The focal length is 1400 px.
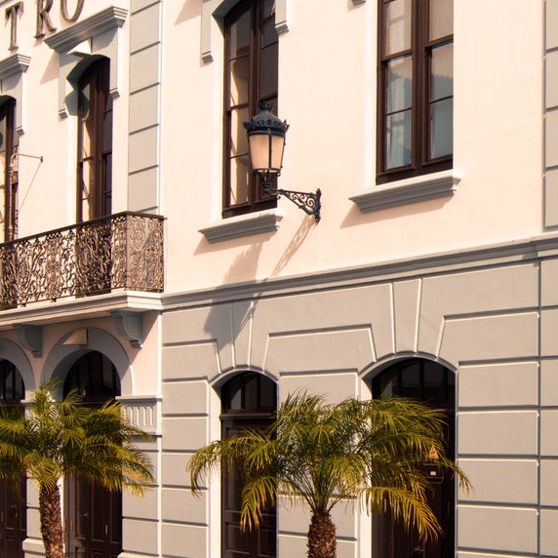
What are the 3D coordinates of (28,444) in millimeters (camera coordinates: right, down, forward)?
(-2428, 1602, 13657)

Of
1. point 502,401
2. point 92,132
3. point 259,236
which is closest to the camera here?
point 502,401

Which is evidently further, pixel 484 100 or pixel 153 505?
pixel 153 505

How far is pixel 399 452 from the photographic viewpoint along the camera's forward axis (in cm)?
1077

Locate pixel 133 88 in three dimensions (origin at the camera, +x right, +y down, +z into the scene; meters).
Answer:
(-1.89, -2.47, 18.02)

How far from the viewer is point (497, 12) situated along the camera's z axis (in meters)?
12.9

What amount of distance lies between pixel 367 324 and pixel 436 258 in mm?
1214

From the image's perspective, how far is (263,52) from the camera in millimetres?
16183

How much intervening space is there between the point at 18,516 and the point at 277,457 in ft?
36.9

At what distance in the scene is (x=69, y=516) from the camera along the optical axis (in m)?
19.3

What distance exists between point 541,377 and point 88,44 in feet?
30.3

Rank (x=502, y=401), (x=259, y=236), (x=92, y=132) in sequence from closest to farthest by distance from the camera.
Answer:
(x=502, y=401), (x=259, y=236), (x=92, y=132)

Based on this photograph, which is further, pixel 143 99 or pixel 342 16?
pixel 143 99

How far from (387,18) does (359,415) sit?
5.28m

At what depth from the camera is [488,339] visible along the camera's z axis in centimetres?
1285

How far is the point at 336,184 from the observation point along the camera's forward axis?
14.7 meters

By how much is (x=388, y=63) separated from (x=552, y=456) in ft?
14.7

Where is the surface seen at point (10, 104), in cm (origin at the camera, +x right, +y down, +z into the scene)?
(-415, -268, 2142)

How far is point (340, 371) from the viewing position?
47.6 feet

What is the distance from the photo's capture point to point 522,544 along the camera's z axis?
1238 centimetres

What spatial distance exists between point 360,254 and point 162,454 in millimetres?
4422

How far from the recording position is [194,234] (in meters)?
16.8

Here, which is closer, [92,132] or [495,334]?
[495,334]
